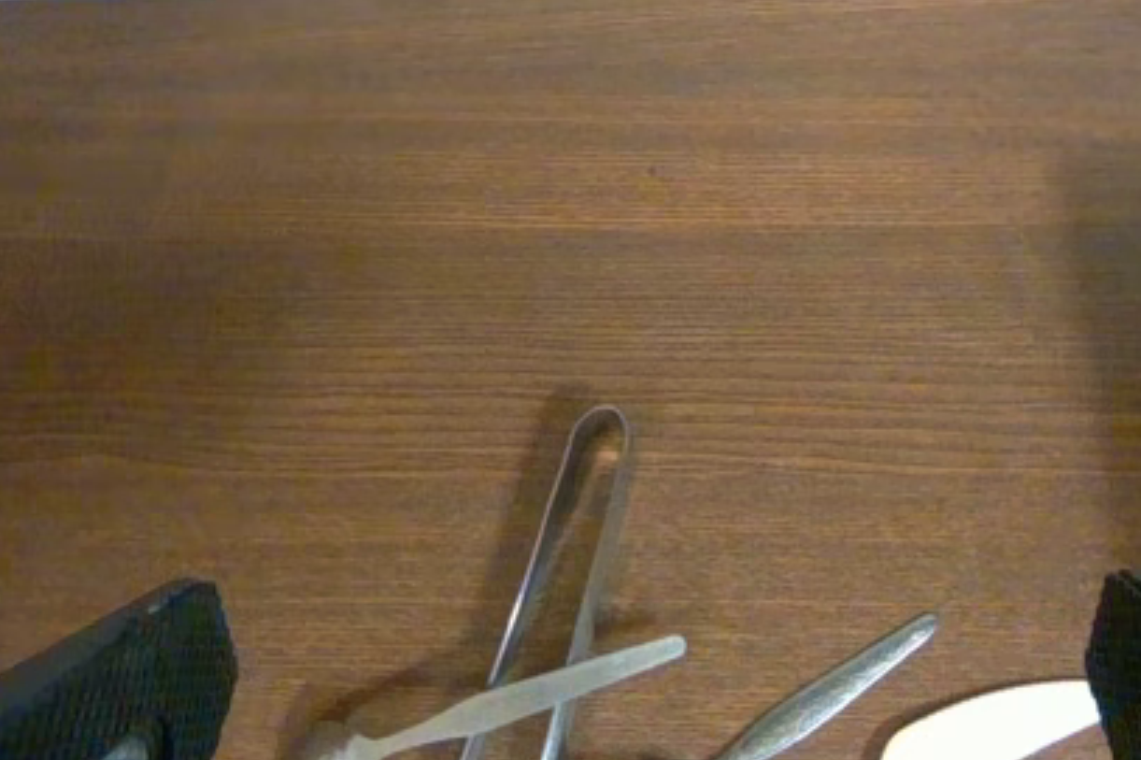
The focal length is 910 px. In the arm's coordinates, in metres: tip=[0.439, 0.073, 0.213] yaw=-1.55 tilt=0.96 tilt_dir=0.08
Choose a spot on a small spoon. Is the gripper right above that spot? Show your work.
Small spoon: pixel (817, 710)
Going straight down, the gripper lands at: (716, 741)
Offset right in the picture ~ 0.032 m
Offset up in the picture ~ 0.009 m
Picture right, in the arm's axes = (cos(yaw), sin(yaw)) = (cos(-1.55), sin(-1.55)) = (0.021, -1.000)
Picture up, in the arm's axes = (-sin(yaw), cos(yaw)) = (1.000, 0.021)
Move = offset right * picture right + offset up * picture up = 0.032 * (0.021, -1.000) + 0.009 * (1.000, 0.021) = (0.010, -0.032) m
Goal = tip + move = (0.439, 0.073) + (0.010, -0.032) = (0.449, 0.041) m
Distance to move = sqrt(0.010**2 + (-0.032)**2) = 0.034 m
Lined up (within 0.02 m)? 0.034 >= 0.02, so no
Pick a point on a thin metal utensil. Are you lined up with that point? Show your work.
Thin metal utensil: pixel (604, 416)
Going straight down, the gripper lands at: (716, 741)
Offset right in the picture ~ -0.040 m
Offset up in the picture ~ 0.111 m
Picture right, in the arm's axes = (cos(yaw), sin(yaw)) = (cos(-1.55), sin(-1.55)) = (0.021, -1.000)
Picture up, in the arm's axes = (-sin(yaw), cos(yaw)) = (1.000, 0.021)
Move = offset right * picture right + offset up * picture up = -0.040 * (0.021, -1.000) + 0.111 * (1.000, 0.021) = (0.110, 0.042) m
Goal = tip + move = (0.439, 0.073) + (0.110, 0.042) = (0.549, 0.115) m
Distance to move = sqrt(0.110**2 + 0.042**2) = 0.118 m
Lined up (within 0.02 m)? 0.118 >= 0.02, so no
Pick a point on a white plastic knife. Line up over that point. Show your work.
White plastic knife: pixel (991, 730)
Going straight down, the gripper lands at: (716, 741)
Offset right in the picture ~ 0.086 m
Offset up in the picture ~ 0.003 m
Picture right, in the arm's axes = (cos(yaw), sin(yaw)) = (cos(-1.55), sin(-1.55)) = (0.021, -1.000)
Picture up, in the arm's axes = (-sin(yaw), cos(yaw)) = (1.000, 0.021)
Move = offset right * picture right + offset up * picture up = 0.086 * (0.021, -1.000) + 0.003 * (1.000, 0.021) = (0.005, -0.086) m
Goal = tip + move = (0.439, 0.073) + (0.005, -0.086) = (0.444, -0.013) m
Distance to move = sqrt(0.005**2 + (-0.086)**2) = 0.086 m
Already lined up (within 0.02 m)? 0.086 >= 0.02, so no
